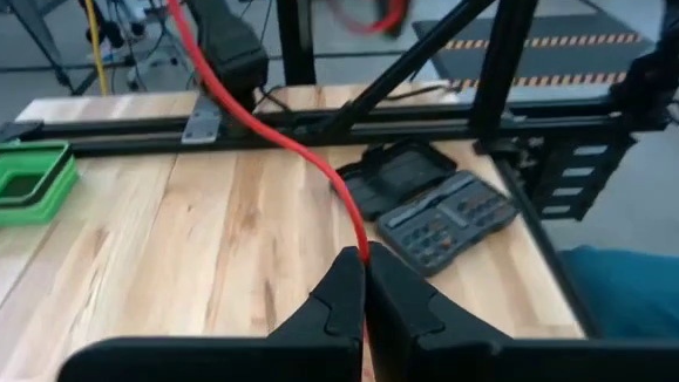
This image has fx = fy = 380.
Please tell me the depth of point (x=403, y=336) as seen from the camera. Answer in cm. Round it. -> 6 cm.
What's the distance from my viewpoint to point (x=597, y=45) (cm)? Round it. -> 246 cm.
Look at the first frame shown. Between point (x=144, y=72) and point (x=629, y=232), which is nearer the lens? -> Point (x=629, y=232).
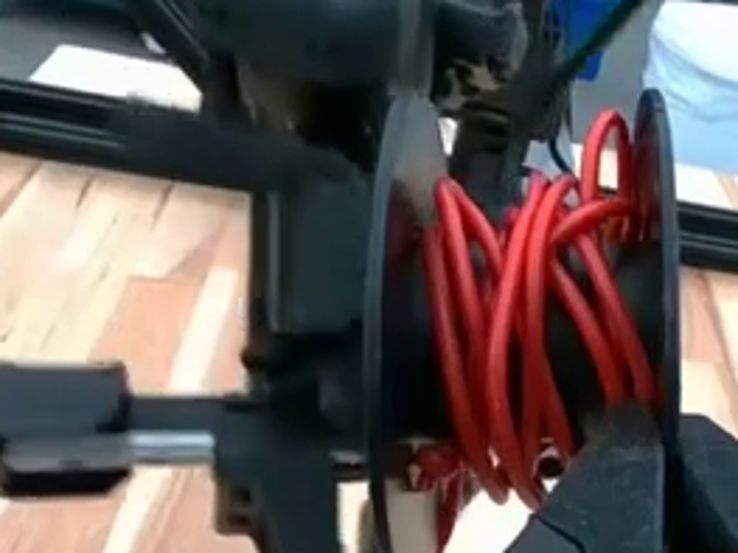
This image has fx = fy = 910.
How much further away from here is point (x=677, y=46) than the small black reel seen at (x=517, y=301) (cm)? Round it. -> 158 cm.
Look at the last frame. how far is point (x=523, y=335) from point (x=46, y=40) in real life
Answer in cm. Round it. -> 263 cm.
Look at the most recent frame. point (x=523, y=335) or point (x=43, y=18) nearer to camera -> Point (x=523, y=335).
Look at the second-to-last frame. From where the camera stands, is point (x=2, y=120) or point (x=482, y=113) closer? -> Point (x=482, y=113).
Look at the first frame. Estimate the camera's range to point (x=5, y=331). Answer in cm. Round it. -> 36 cm.
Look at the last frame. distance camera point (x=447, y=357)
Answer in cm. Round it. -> 12 cm.
